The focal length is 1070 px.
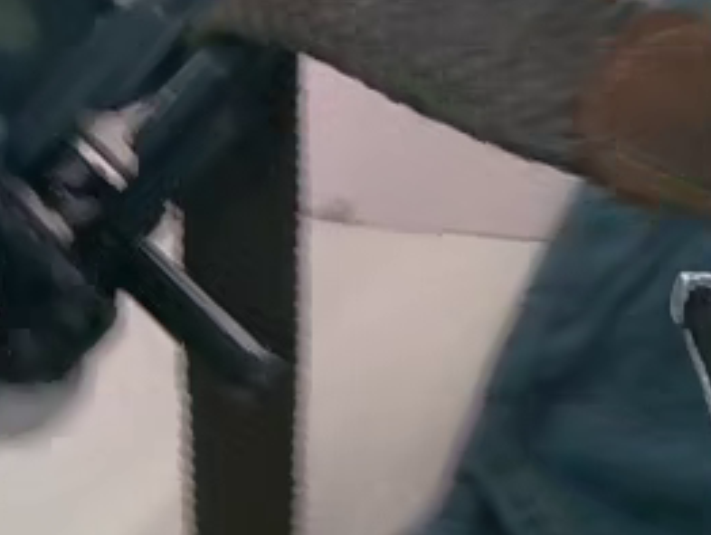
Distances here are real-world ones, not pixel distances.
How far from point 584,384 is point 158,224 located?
0.511 ft

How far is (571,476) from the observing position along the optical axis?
0.30m

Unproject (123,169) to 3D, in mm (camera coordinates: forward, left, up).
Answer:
(207, 46, 19)

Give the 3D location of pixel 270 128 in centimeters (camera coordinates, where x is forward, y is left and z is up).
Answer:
(20.8, 1.7, 2.7)

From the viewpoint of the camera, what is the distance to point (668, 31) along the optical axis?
0.14 m

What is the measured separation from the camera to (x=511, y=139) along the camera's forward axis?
15.4 cm

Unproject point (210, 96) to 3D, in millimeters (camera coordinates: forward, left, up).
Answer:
(196, 27, 31)

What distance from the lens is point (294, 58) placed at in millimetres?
200

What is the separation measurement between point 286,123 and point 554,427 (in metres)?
0.15

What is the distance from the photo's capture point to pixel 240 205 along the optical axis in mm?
217

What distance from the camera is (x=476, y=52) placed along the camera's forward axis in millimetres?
160

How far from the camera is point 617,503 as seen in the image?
0.932 ft

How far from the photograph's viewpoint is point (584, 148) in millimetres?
147

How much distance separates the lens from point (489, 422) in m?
0.33

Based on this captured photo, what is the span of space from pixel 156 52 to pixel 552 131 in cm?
8.0

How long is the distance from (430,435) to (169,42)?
0.20 meters

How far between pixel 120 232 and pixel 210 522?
77mm
